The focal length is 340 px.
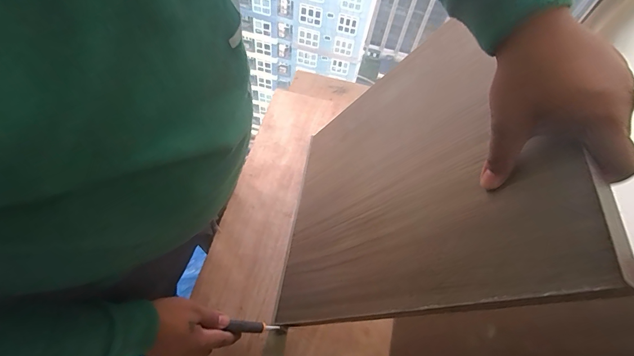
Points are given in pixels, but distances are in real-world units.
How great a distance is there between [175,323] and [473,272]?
343 millimetres

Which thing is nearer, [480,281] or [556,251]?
[556,251]

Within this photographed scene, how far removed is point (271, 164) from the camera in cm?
70.3

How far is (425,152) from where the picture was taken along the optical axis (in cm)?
43.4

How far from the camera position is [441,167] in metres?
0.390

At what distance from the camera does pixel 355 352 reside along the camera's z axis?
0.545 meters

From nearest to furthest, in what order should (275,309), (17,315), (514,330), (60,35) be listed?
(60,35), (17,315), (514,330), (275,309)

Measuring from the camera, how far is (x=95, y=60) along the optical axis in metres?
0.167

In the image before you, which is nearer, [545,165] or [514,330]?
[545,165]

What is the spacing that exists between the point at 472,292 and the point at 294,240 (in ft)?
1.255

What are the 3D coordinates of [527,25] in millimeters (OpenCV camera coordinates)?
(148, -108, 237)

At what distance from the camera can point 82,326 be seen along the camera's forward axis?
345 mm

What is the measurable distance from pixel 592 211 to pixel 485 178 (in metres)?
0.088

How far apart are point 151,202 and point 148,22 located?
0.128 m

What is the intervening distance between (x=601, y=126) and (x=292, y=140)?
1.839 ft

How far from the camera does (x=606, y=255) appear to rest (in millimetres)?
208

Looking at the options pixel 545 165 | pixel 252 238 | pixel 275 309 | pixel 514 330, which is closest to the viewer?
pixel 545 165

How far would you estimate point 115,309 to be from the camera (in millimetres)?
375

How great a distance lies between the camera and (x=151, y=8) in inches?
6.89

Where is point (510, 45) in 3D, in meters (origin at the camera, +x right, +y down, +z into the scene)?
(0.143, -0.098, 0.248)

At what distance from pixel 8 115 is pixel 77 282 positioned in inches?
8.64

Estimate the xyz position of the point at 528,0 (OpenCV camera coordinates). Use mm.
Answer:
(146, -123, 232)
